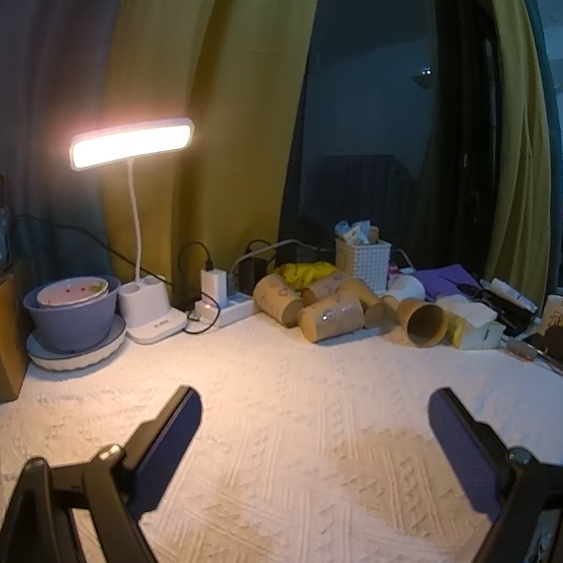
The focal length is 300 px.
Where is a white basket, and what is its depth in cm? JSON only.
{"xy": [365, 262], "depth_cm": 63.9}
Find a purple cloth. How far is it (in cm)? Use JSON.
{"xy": [440, 282], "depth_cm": 67.1}
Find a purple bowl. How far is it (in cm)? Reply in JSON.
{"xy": [75, 327], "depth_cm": 31.7}
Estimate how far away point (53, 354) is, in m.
0.319
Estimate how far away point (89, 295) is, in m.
0.382
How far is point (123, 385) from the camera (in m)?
0.315
